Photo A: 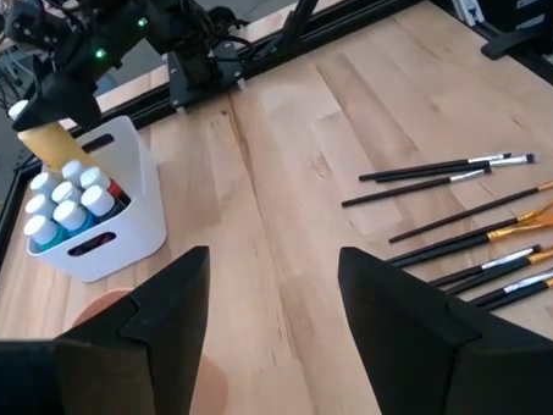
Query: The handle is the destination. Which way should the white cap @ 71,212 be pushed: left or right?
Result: Right.
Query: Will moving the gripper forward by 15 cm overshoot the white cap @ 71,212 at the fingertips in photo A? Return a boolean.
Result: False
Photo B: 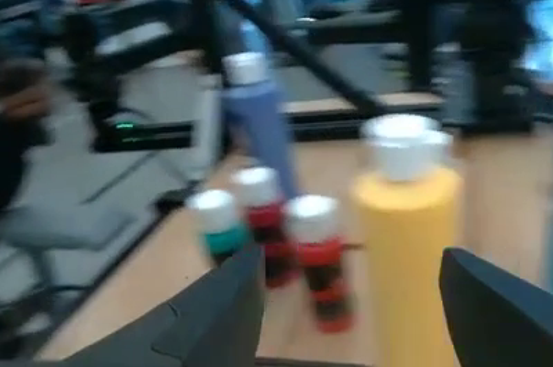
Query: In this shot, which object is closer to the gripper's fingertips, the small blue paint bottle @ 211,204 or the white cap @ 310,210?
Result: The white cap.
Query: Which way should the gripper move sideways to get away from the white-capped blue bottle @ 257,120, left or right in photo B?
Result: Right.
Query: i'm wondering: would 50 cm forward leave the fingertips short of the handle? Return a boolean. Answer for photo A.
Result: False
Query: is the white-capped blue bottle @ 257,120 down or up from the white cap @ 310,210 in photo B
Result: Up.
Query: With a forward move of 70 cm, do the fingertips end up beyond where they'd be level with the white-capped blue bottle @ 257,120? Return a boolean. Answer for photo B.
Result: True
